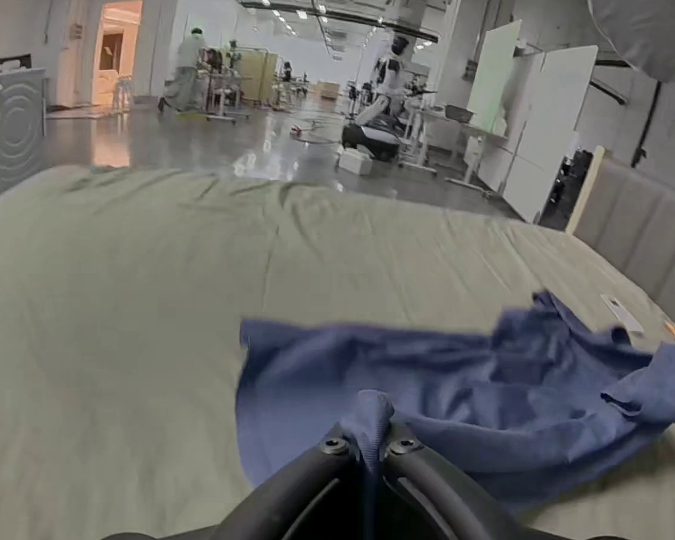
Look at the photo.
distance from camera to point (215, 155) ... 3161mm.
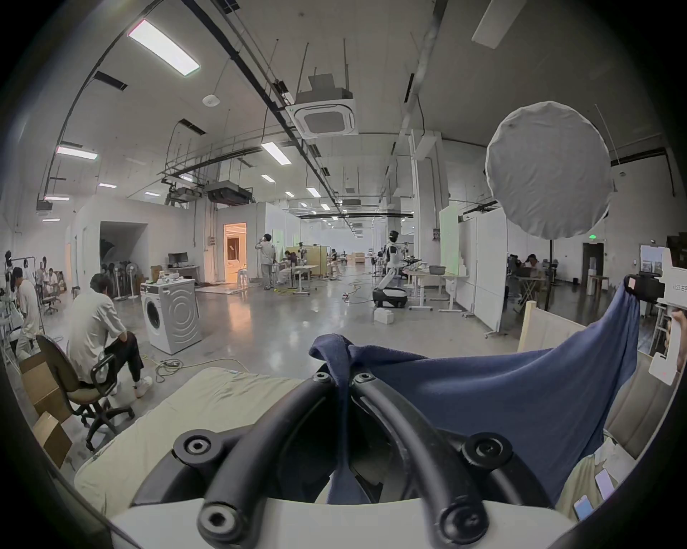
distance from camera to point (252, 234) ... 6817mm.
